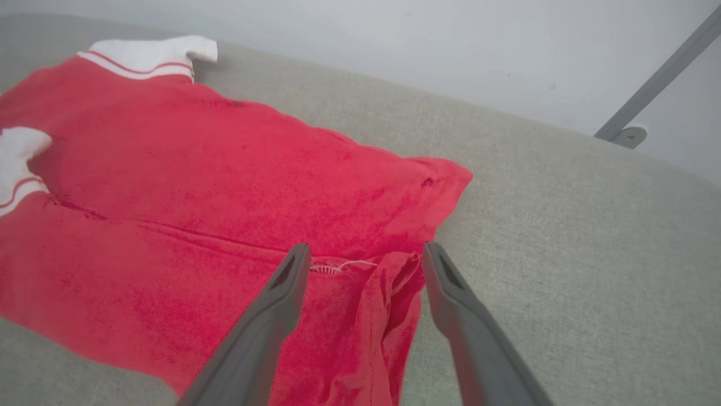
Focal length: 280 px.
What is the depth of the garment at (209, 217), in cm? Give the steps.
Actual span ≈ 21.6 cm
Edge pixels: (158, 375), (247, 101)
Apparent span = √((247 - 158)² + (375 - 101)²) = 288 px
Distance = focal length · actual span / apparent span = 280 · 21.6 / 288 = 21.0 cm
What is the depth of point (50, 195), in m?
0.20
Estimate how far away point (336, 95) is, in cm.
29.5
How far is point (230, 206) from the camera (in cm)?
20.7
